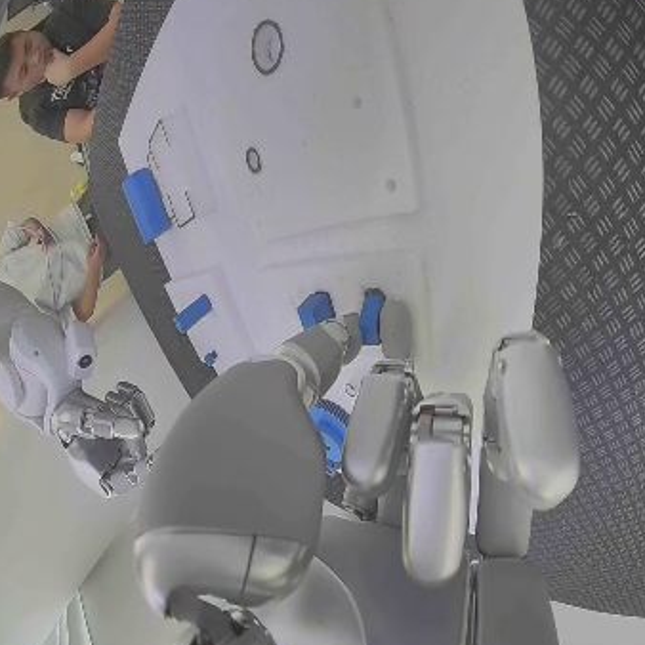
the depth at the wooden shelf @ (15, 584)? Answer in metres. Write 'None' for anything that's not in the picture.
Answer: None
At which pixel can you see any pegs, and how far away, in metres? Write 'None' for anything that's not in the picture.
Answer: (373, 315), 0.125m
